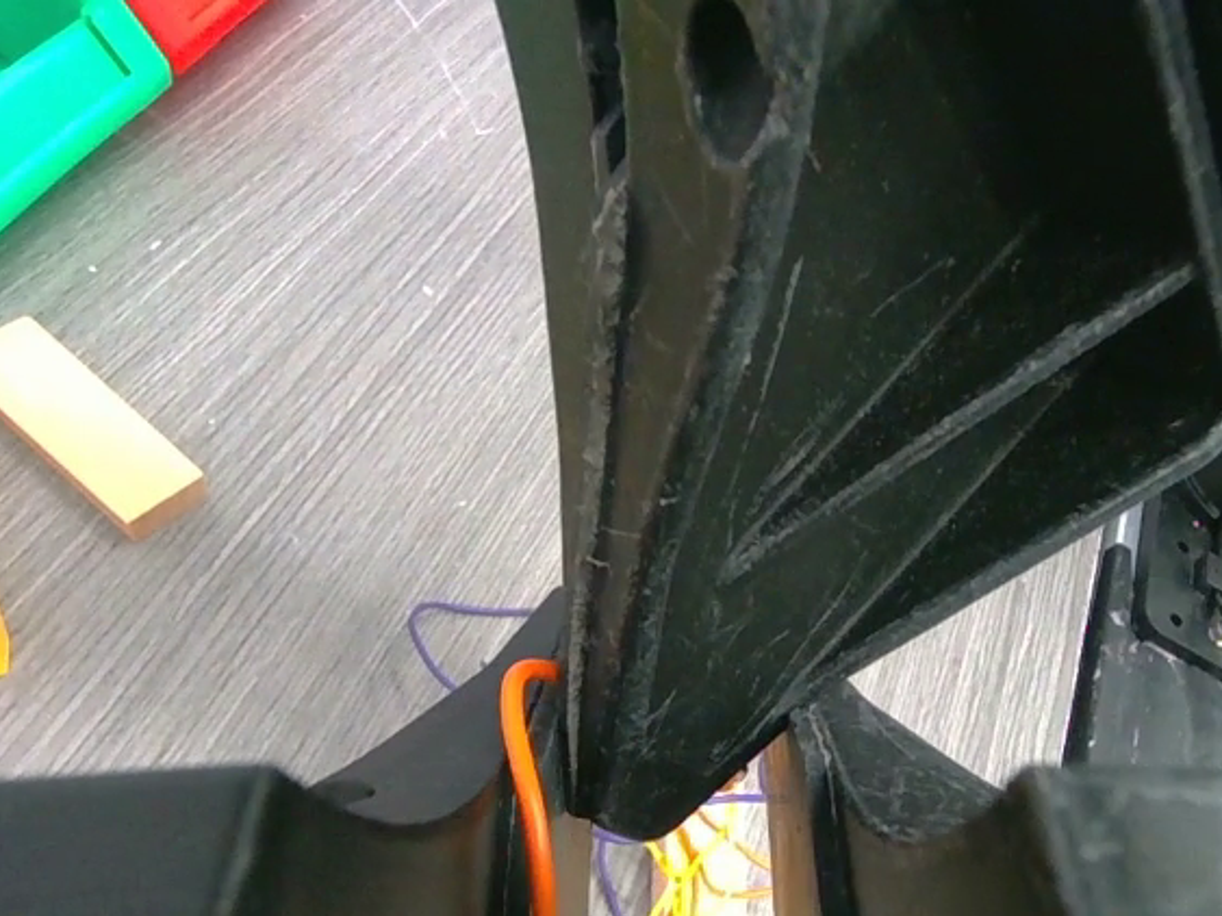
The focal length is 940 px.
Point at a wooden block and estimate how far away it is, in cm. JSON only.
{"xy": [20, 370], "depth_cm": 27.3}
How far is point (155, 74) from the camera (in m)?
0.317
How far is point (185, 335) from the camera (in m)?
0.310
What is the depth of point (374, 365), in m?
0.329
